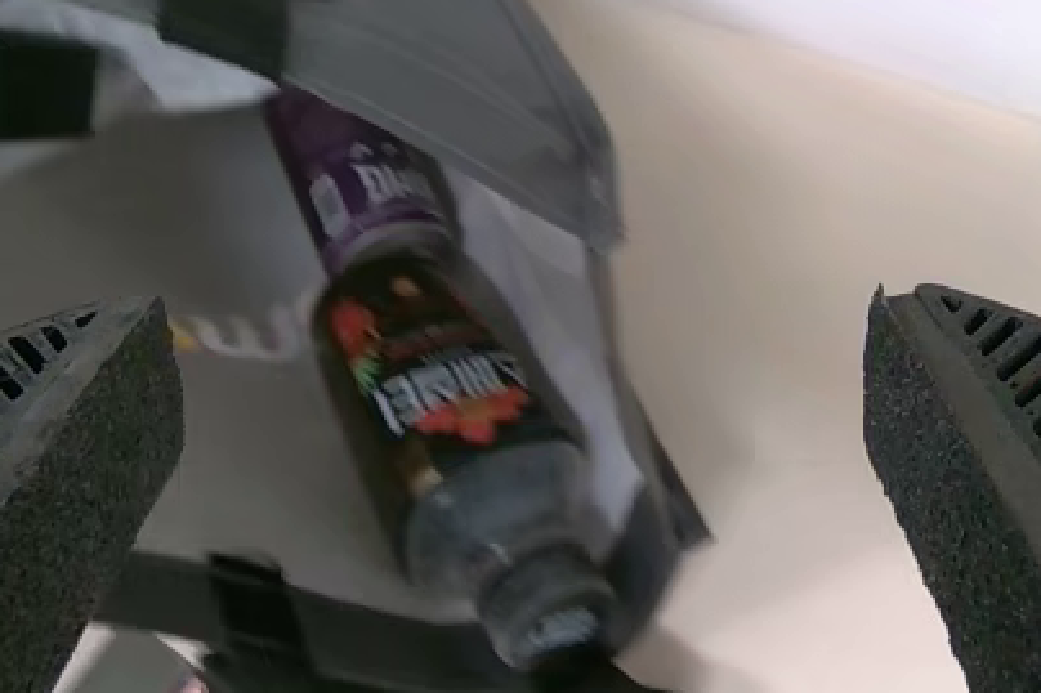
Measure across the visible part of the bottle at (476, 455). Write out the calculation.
Physical size ≈ 6.6 cm
Edges: (374, 496), (559, 423)
Size in the image = √((559 - 374)² + (496 - 423)²) = 199 px
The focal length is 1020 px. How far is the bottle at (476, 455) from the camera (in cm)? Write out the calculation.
Depth = focal length · physical size / size in the image = 1020 · 6.6 / 199 = 33.8 cm
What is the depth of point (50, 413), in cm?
9.0
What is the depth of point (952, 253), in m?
0.43
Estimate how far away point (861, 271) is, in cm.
43.0
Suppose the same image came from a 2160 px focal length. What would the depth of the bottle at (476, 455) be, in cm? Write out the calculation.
Depth = focal length · physical size / size in the image = 2160 · 6.6 / 199 = 71.6 cm
